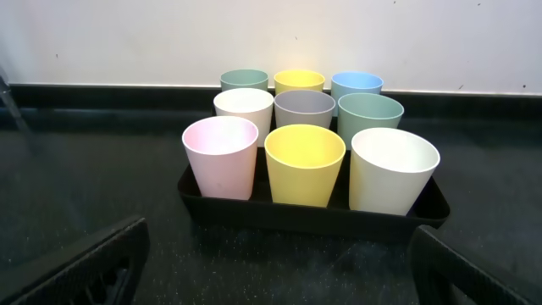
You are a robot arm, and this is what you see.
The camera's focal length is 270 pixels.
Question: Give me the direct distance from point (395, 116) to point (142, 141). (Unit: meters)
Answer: 0.388 meters

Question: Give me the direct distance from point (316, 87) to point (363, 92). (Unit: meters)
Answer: 0.077 meters

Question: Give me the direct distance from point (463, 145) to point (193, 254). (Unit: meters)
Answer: 0.442 meters

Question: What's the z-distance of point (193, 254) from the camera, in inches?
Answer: 10.6 inches

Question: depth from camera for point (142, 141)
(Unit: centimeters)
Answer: 45.8 centimeters

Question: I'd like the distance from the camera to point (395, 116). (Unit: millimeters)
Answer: 338 millimeters

